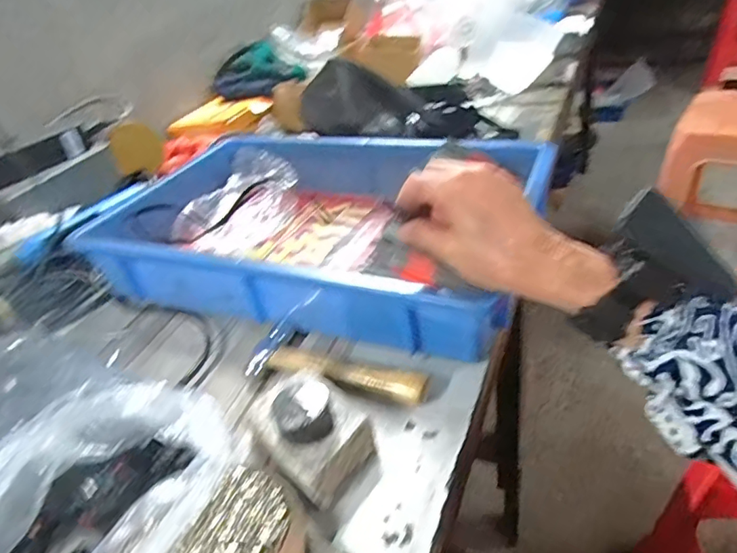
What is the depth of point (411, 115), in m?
0.76
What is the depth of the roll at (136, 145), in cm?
72.6
